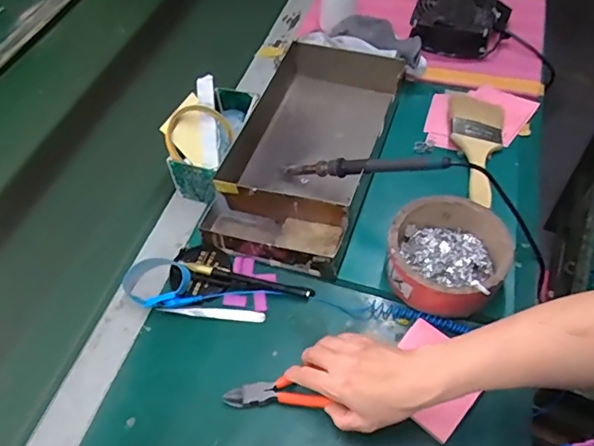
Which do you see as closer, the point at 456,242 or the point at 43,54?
the point at 456,242

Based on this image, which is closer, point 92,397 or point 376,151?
point 92,397

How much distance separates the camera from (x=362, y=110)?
2.278ft

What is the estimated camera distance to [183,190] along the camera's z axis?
24.73 inches

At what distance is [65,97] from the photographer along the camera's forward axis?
0.737 metres

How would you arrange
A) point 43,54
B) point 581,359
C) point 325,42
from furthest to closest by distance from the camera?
point 43,54, point 325,42, point 581,359

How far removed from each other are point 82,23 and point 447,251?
0.747 m

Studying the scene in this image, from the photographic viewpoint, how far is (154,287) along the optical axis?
55.9cm

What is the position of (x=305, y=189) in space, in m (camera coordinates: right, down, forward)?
(0.010, -0.042, 0.635)

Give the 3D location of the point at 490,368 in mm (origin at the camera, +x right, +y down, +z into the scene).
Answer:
(146, 110, 383)

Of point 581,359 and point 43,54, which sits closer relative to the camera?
point 581,359

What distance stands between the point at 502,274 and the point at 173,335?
0.341 metres

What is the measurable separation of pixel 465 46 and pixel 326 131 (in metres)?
0.275

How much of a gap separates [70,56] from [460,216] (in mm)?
652

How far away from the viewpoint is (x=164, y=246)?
603 millimetres

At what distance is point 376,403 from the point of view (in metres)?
0.416

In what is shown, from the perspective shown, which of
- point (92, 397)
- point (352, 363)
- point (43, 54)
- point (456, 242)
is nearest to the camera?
point (352, 363)

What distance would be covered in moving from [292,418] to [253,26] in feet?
2.086

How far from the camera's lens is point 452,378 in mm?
396

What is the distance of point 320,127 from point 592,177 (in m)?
0.834

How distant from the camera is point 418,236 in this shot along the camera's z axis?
575 millimetres

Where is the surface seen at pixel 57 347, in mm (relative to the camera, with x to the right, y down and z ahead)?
(-256, 133, 542)

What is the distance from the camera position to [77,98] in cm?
73.1
